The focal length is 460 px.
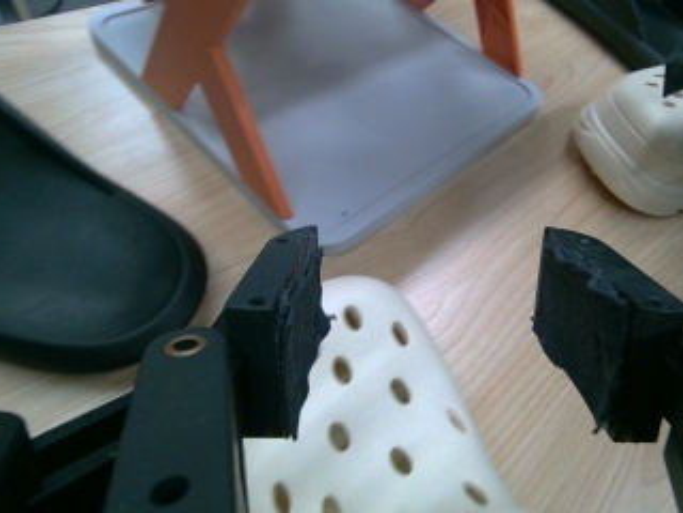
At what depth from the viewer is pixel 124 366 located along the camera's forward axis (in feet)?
0.66

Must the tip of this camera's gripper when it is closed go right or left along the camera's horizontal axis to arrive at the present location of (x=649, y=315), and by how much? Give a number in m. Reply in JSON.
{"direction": "right", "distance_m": 0.026}

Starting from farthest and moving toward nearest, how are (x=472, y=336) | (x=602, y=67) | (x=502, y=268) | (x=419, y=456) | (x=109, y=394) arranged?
(x=602, y=67)
(x=502, y=268)
(x=472, y=336)
(x=109, y=394)
(x=419, y=456)

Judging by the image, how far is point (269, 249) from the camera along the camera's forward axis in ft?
0.31

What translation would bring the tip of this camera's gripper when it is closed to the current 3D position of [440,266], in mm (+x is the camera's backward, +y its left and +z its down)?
(-156, -38, 4)

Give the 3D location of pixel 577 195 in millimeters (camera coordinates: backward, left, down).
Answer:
(-311, -166, -43)

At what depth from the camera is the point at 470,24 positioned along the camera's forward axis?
421mm

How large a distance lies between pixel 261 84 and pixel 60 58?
5.34 inches

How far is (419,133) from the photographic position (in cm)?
31.5

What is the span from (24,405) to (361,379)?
0.487 feet

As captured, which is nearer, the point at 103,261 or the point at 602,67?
the point at 103,261

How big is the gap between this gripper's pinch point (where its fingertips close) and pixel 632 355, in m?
0.05

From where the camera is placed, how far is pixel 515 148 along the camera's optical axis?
33.1 cm

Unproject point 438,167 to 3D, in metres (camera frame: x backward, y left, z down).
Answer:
(-0.300, -0.064, -0.058)

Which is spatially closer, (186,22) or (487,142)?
(186,22)

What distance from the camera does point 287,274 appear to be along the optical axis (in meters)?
0.08

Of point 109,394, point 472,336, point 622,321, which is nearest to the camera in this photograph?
point 622,321

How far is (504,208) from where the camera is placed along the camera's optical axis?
0.30 m

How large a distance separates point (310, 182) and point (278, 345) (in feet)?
0.69

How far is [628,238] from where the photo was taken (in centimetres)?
29.4

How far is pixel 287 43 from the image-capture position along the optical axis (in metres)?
0.35

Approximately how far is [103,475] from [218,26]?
7.44 inches

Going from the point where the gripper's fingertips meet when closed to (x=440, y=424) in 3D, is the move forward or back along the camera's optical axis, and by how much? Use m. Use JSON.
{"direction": "forward", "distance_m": 0.039}

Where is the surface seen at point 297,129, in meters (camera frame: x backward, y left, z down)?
(-0.303, 0.027, -0.082)

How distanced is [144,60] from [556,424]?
0.34m

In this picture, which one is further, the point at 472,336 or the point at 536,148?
the point at 536,148

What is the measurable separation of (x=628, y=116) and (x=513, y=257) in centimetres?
12.0
